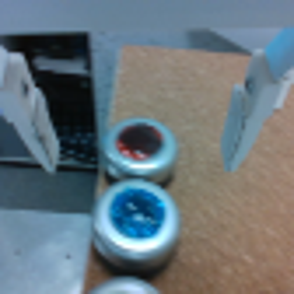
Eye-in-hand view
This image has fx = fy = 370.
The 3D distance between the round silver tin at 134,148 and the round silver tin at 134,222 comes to 3 inches.
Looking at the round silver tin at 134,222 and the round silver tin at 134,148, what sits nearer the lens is the round silver tin at 134,222.
